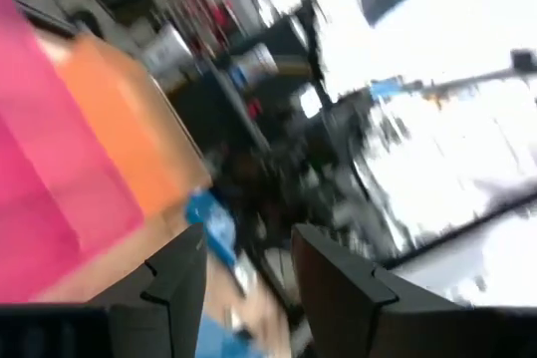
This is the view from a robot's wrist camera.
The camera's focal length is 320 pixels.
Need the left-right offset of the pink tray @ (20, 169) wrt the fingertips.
16.7 centimetres left
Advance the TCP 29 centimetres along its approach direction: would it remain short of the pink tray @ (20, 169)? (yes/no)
no
